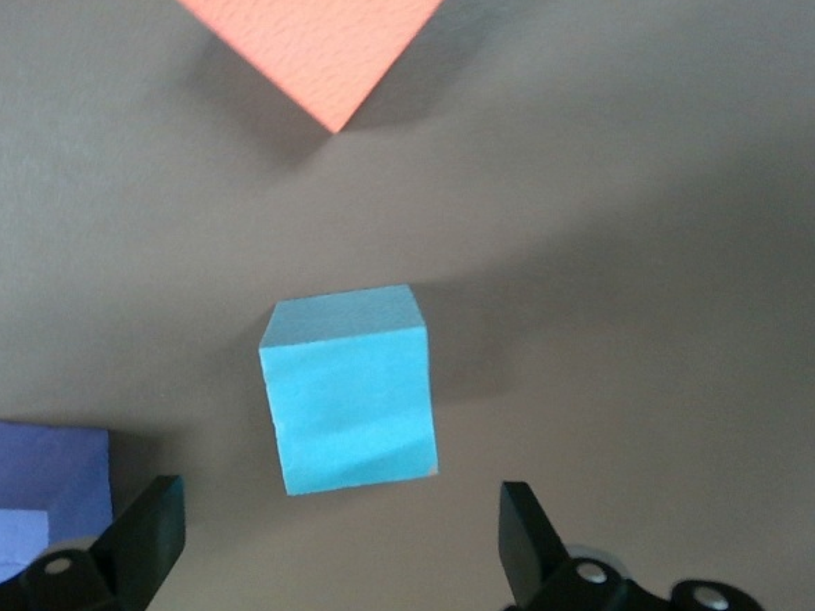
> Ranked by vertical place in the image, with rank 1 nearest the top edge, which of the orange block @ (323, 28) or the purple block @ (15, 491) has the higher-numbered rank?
the purple block
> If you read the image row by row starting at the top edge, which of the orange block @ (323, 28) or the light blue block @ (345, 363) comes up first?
the orange block
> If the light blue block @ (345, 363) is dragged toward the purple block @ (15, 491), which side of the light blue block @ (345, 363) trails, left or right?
right
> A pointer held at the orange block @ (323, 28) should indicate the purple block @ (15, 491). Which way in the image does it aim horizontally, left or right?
left
